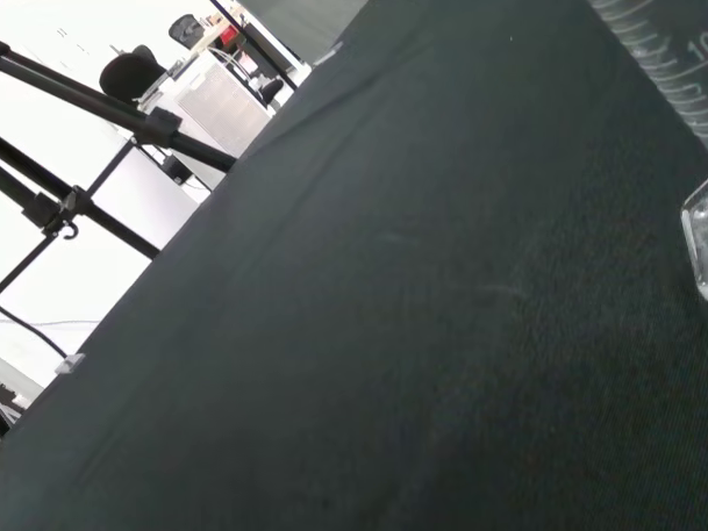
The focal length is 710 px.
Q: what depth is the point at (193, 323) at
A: Depth: 42.7 centimetres.
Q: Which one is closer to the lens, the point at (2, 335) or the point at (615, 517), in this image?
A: That would be the point at (615, 517).
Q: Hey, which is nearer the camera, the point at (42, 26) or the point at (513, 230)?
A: I'd say the point at (513, 230).
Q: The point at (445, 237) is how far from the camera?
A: Depth: 27.1 centimetres.
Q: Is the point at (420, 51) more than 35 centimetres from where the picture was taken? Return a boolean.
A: True
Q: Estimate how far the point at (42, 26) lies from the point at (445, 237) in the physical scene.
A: I get 747.2 centimetres.
